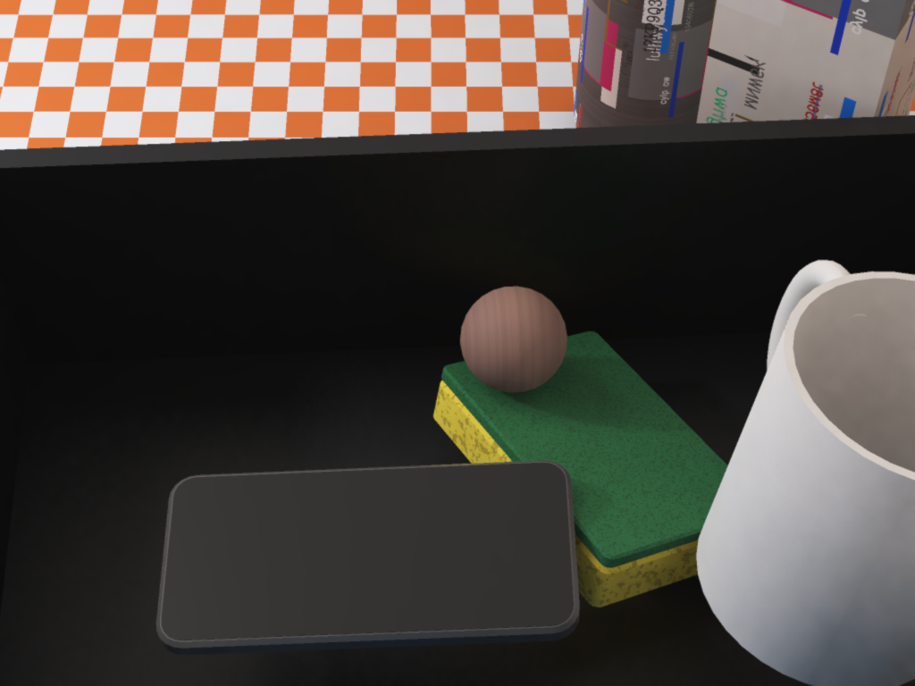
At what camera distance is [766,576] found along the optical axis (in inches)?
22.05

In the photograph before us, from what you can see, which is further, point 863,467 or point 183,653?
point 183,653

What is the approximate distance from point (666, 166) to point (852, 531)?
18.4 cm

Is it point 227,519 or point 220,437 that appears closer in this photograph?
point 227,519

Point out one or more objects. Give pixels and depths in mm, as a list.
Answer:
- sponge [606, 458]: 639 mm
- mug [820, 497]: 526 mm

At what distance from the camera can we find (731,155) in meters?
0.655

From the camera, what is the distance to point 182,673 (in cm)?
64.0

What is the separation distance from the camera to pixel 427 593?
1.931 ft

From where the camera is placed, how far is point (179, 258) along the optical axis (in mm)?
681

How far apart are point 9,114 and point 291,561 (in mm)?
326

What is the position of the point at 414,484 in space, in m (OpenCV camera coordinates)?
(-0.015, 0.050, 0.615)

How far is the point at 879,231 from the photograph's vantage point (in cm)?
69.4

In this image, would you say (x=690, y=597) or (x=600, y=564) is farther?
(x=690, y=597)

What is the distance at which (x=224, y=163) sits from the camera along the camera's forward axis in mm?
641

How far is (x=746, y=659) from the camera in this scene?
646 millimetres

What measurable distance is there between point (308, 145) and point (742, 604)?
0.228 m

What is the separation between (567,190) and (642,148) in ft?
0.112

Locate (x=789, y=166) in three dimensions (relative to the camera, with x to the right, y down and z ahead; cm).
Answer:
(12.6, -6.7, 66.1)
